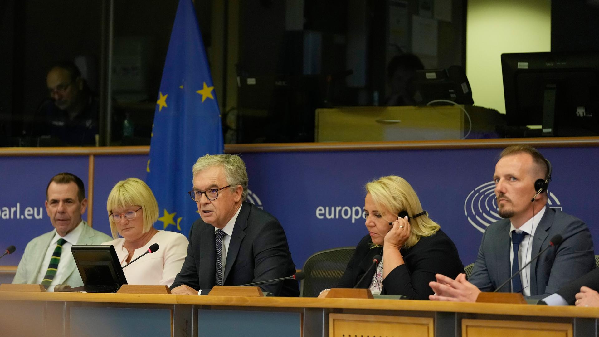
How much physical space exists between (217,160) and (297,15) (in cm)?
642

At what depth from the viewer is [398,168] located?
324 inches

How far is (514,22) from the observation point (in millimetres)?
13266

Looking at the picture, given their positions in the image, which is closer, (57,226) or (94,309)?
(94,309)

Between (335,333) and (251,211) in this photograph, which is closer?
(335,333)

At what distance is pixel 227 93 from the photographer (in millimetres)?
12703

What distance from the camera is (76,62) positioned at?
13.2m

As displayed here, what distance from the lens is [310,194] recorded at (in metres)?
8.42

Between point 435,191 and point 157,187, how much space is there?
1.71 m

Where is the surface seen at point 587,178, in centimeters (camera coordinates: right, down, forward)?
(151, 5, 755)

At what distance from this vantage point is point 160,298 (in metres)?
4.97

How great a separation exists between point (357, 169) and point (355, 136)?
93cm

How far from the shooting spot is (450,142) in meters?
8.05

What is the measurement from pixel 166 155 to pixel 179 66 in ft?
1.94

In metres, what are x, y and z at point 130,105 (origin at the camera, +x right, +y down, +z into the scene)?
(-1.50, -0.56, 12.80)

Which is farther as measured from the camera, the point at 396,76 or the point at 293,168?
the point at 396,76

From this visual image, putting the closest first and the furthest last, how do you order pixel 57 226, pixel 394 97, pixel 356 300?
pixel 356 300
pixel 57 226
pixel 394 97

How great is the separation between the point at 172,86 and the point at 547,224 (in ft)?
12.4

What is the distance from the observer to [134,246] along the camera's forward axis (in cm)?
732

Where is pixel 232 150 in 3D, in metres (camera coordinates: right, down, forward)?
(-0.40, -0.11, 8.73)

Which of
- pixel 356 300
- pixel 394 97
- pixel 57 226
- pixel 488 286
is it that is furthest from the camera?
pixel 394 97

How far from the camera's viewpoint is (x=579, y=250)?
17.6 ft

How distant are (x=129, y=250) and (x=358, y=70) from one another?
20.5 feet
